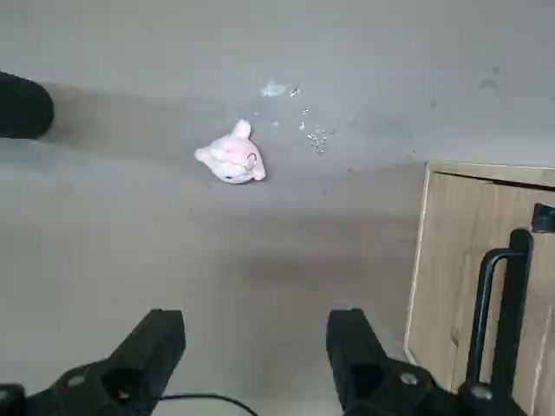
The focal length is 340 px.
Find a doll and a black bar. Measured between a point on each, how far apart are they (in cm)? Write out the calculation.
Doll: pixel (231, 158), depth ~ 48.2 cm
Black bar: pixel (512, 305), depth ~ 32.1 cm
Gap across the image ~ 33.9 cm
Depth gap = 48.2 - 32.1 = 16.1 cm
Straight-line distance = sqrt(gap across the image**2 + depth gap**2) = sqrt(33.9**2 + 16.1**2) = 37.5 cm
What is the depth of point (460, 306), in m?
0.426
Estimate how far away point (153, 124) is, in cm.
55.2
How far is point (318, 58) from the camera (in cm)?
52.8
